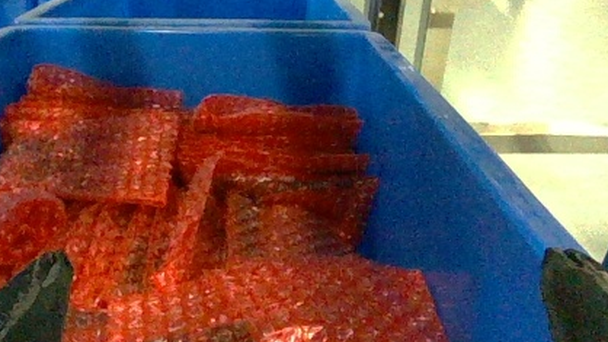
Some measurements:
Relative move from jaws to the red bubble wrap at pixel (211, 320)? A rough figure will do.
3 cm to the left, 14 cm down and 12 cm forward, gripper frame.
